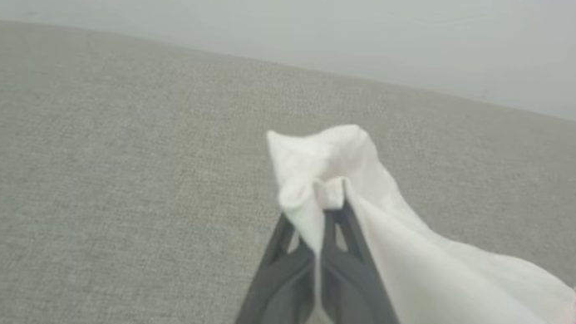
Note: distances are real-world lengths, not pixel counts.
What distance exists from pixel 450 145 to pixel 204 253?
0.698ft

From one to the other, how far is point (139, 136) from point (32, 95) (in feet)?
0.294

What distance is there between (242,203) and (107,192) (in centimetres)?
7.2

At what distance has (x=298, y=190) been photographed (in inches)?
3.41

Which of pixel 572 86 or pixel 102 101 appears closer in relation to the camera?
pixel 102 101

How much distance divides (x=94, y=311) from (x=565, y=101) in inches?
26.30

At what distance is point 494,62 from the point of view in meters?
0.555

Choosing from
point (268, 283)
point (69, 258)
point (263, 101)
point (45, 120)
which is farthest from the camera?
point (263, 101)

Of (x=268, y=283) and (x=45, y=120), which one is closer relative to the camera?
(x=268, y=283)

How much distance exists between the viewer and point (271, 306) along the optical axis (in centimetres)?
6.9

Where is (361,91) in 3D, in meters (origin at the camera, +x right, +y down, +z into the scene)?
(0.068, -0.065, 0.373)

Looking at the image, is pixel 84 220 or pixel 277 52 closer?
pixel 84 220

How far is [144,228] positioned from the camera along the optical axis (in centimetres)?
21.4

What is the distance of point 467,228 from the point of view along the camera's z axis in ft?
0.793

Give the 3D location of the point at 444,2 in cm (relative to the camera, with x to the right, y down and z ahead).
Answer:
(20.1, -20.7, 51.2)

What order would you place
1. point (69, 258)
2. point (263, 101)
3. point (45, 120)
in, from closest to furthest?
point (69, 258) < point (45, 120) < point (263, 101)

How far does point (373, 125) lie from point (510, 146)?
0.124 meters

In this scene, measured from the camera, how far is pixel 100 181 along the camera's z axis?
0.773ft

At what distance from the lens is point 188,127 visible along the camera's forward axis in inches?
11.33

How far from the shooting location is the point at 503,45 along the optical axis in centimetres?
53.8

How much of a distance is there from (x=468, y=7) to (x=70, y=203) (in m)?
0.506

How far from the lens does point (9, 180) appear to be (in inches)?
9.03

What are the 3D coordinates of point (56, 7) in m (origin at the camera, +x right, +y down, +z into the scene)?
(-0.301, -0.203, 0.559)
